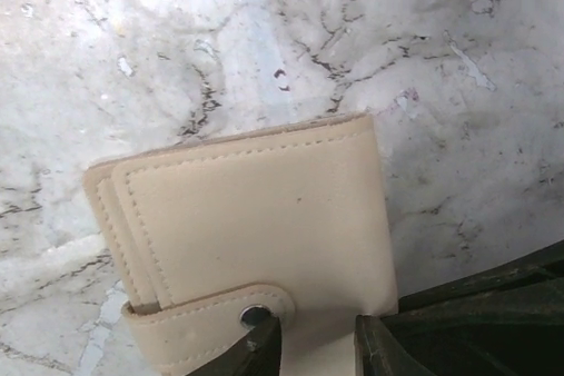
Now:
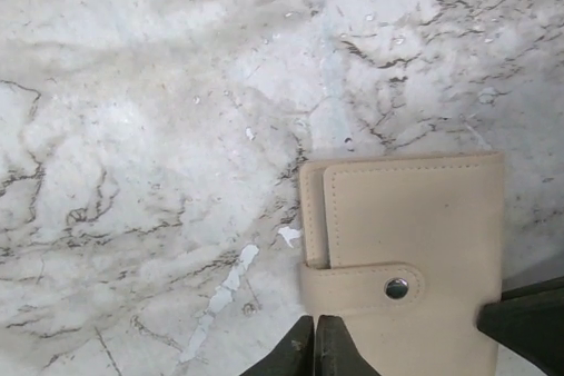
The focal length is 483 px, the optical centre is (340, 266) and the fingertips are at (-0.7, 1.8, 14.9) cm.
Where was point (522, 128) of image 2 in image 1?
[531, 50]
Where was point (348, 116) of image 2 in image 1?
[278, 35]
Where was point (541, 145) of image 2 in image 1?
[555, 74]
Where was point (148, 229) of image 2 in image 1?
out of view
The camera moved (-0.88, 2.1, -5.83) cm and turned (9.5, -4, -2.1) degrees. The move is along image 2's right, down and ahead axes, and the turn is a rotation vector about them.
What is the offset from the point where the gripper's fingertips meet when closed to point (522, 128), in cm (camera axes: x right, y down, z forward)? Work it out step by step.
Match in image 1: (531, 50)
Lens distortion: small
With the camera's turn undone = (531, 50) rotated by (-9.5, 4, 2.1) degrees = (565, 143)
Parallax in x = 565 - 522 = 43 px
Pixels from centre = 565 - 340 = 225 px
Depth = (focal length * move right - pixels from centre * move ahead) / parallax = (483 * (-0.88) - 225 * (-5.83)) / 43 = (-425.04 - (-1311.75)) / 43 = 886.71 / 43 = 20.6 cm
Right of the camera = (x - centre x) * depth / focal length = (522 - 340) * 20.6 / 483 = 7.8 cm
Down from the camera = (y - centre y) * depth / focal length = (128 - 266) * 20.6 / 483 = -5.9 cm
From the fingertips = (right, down, depth) - fingertips = (7.8, -5.9, 20.6) - (-0.7, 1.8, 14.9) = (8.5, -7.7, 5.7) cm
Between the fingers? no
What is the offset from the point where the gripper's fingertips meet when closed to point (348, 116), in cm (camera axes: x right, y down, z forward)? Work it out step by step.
Match in image 1: (278, 35)
Lens distortion: small
With the camera's turn undone = (278, 35) rotated by (-9.5, 4, 2.1) degrees = (321, 127)
Parallax in x = 321 - 348 = -27 px
Pixels from centre = 321 - 340 = -19 px
Depth = (focal length * move right - pixels from centre * move ahead) / parallax = (483 * (-0.88) - (-19) * (-5.83)) / (-27) = (-425.04 - 110.77) / (-27) = -535.81 / (-27) = 19.8 cm
Right of the camera = (x - centre x) * depth / focal length = (348 - 340) * 19.8 / 483 = 0.3 cm
Down from the camera = (y - centre y) * depth / focal length = (116 - 266) * 19.8 / 483 = -6.1 cm
From the fingertips = (right, down, depth) - fingertips = (0.3, -6.1, 19.8) - (-0.7, 1.8, 14.9) = (1.0, -7.9, 4.9) cm
Between the fingers? no
